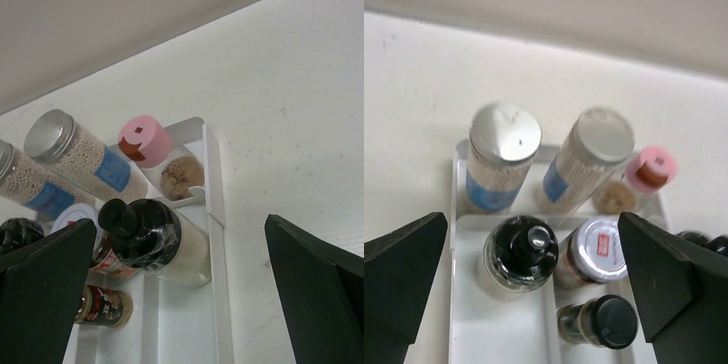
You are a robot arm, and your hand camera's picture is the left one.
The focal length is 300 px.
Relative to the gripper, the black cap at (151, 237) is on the left.
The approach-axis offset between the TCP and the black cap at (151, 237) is 1.4 in.
